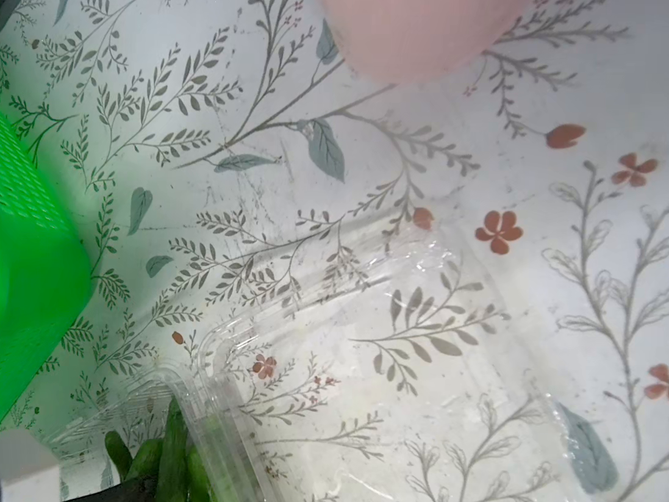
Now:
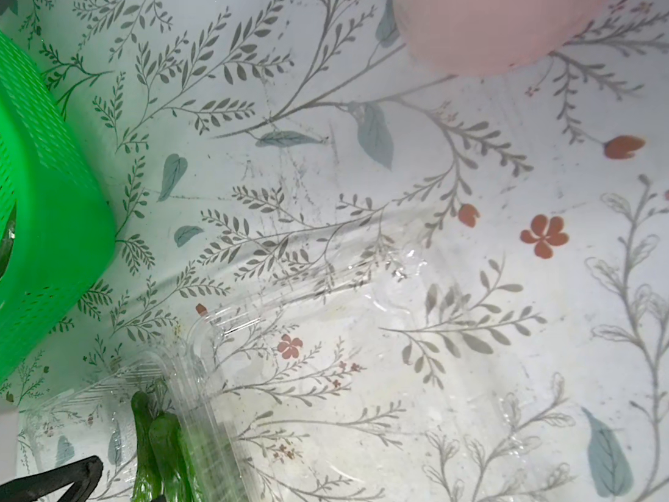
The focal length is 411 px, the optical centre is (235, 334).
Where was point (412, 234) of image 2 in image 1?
[371, 243]
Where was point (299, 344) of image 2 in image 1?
[273, 363]
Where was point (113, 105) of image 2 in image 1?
[79, 147]
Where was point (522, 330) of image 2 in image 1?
[488, 328]
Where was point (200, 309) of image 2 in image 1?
[176, 337]
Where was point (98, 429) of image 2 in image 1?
[90, 465]
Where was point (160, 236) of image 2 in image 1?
[133, 268]
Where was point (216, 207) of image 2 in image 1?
[183, 235]
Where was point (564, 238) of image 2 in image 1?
[518, 232]
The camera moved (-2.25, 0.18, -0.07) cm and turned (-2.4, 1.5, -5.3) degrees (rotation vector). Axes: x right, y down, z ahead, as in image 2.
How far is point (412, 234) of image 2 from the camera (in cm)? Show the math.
Match in image 1: (371, 243)
Lens distortion: small, but non-square pixels can throw off triangulation
Estimated depth ~ 20.7 cm
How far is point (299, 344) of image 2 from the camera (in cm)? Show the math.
Match in image 1: (273, 363)
Lens distortion: small
With the camera's turn undone = (273, 363) rotated by (2.4, -1.5, 5.3) degrees = (260, 349)
Parallax in x = 260 - 299 = -39 px
Pixels from centre = 260 - 235 = 25 px
Depth = (focal length * move right - pixels from centre * move ahead) / parallax = (411 * (-2.25) - 25 * (-0.07)) / (-39) = (-924.75 - (-1.75)) / (-39) = -923 / (-39) = 23.7 cm
